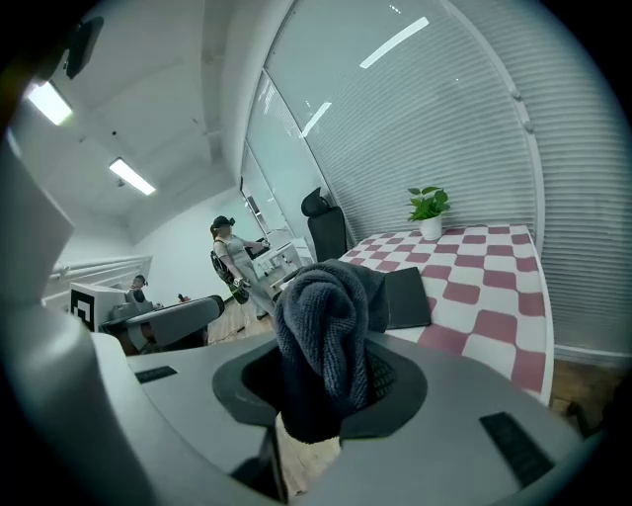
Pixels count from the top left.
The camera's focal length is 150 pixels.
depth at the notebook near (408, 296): 33 centimetres.
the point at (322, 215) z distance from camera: 112 centimetres.
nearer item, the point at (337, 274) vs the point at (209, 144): The point at (337, 274).
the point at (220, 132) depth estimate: 224 centimetres.
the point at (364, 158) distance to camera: 72 centimetres.
